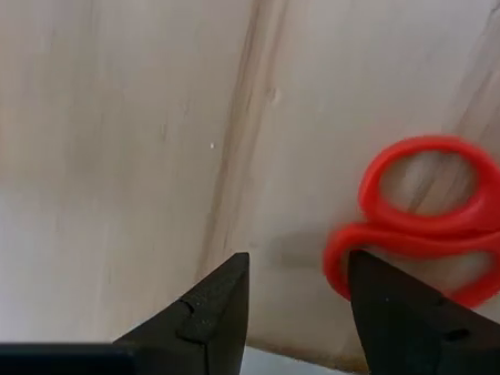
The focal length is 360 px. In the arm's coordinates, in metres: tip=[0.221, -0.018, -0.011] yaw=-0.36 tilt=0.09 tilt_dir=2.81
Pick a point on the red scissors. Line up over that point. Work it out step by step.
Red scissors: at (469, 239)
Where the gripper would land: (300, 256)
Error right in the image ~ 0.048 m
Error up in the image ~ 0.011 m
Image right, in the arm's axes = (cos(yaw), sin(yaw)) = (cos(-0.36), sin(-0.36)) = (0.936, -0.352)
Image up, in the arm's axes = (-sin(yaw), cos(yaw)) = (0.352, 0.936)
Move = error right * image right + error up * image up = 0.048 * (0.936, -0.352) + 0.011 * (0.352, 0.936) = (0.049, -0.007) m
Goal = tip + move = (0.221, -0.018) + (0.049, -0.007) = (0.270, -0.025) m
Length of the move = sqrt(0.049**2 + (-0.007)**2) = 0.049 m
Lined up to begin with (within 0.02 m)? 0.049 >= 0.02, so no
